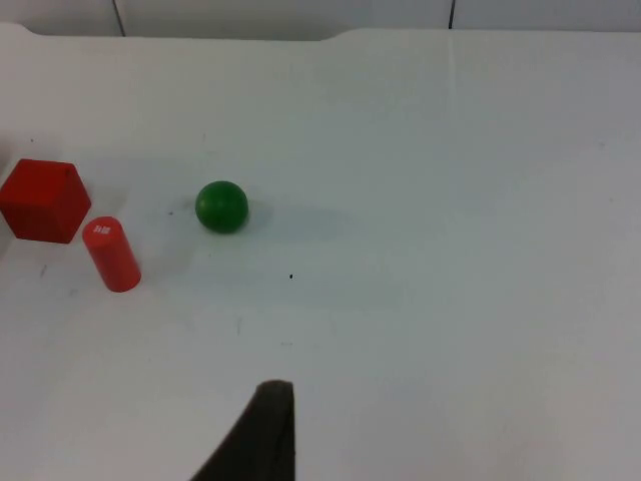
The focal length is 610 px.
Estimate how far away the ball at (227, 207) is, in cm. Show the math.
Actual size ~ 4.3 cm
Edge pixels: (195, 207), (247, 207)
Apparent size = 247 - 195 = 52 px
Distance from the camera = focal length * actual size / apparent size = 610 * 4.3 / 52 = 50.4 cm
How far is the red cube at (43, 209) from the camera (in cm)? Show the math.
Actual size ~ 6.7 cm
Edge pixels: (40, 239), (49, 162)
Apparent size = sqrt((49 - 40)**2 + (239 - 162)**2) = 78 px
Distance from the camera = focal length * actual size / apparent size = 610 * 6.7 / 78 = 52.4 cm
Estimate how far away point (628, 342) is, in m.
0.452
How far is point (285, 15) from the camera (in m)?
0.748
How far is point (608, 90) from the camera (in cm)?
64.9
